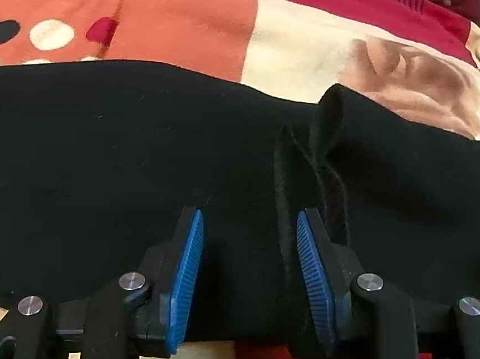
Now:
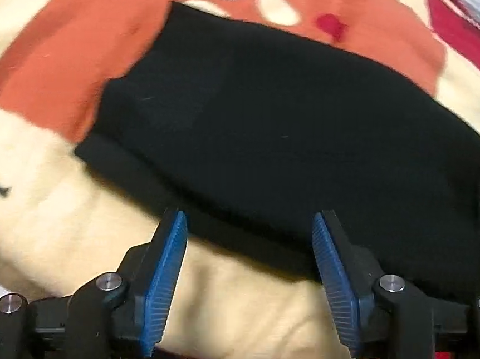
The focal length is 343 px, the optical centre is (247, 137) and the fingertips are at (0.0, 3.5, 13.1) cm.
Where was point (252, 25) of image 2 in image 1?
[1, 70]
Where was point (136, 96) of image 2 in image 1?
out of view
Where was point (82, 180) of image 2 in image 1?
out of view
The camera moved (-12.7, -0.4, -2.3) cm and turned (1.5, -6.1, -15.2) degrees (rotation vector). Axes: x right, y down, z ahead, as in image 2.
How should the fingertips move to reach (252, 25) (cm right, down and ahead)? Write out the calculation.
In image 1: (1, 70)
Lens distortion: too large to triangulate
Estimated depth ≈ 20.7 cm
Right of the camera ≈ 0.3 cm
Down from the camera ≈ -7.0 cm
Offset = (right, down, depth) − fingertips = (0.3, -7.0, 20.7) − (0.0, 3.5, 13.1) = (0.3, -10.5, 7.6) cm
Between the fingers? no
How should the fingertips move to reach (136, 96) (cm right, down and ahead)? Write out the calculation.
In image 1: out of view, so can't triangulate
Estimated depth ≈ 15.7 cm
Right of the camera ≈ -5.3 cm
Down from the camera ≈ -1.9 cm
Offset = (right, down, depth) − fingertips = (-5.3, -1.9, 15.7) − (0.0, 3.5, 13.1) = (-5.3, -5.4, 2.6) cm
Between the fingers? no
